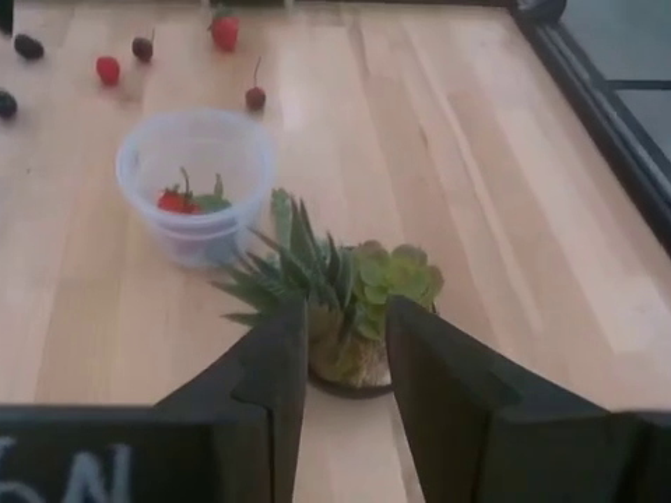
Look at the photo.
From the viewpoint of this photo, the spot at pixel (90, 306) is 31.8 cm away.
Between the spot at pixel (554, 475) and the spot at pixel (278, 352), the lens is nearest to the spot at pixel (554, 475).
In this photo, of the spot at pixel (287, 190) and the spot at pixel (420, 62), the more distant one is the spot at pixel (420, 62).
